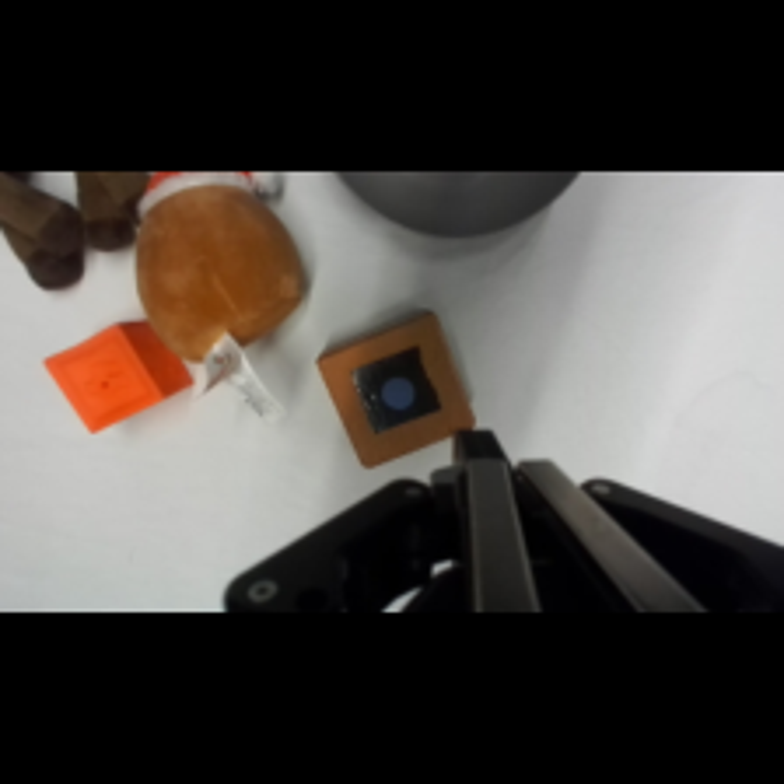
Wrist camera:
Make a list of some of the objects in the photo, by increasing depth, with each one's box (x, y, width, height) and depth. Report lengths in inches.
dark brown object: [0, 172, 84, 87], 10.6 in
brown plush toy: [0, 172, 147, 118], 10.7 in
orange cube: [46, 322, 146, 112], 11.0 in
dark brown object: [77, 172, 59, 80], 11.2 in
dark brown object: [4, 228, 80, 62], 11.4 in
dark brown object: [318, 315, 158, 154], 11.4 in
dark gray bowl: [340, 172, 241, 66], 11.6 in
brown square block: [318, 315, 158, 154], 11.7 in

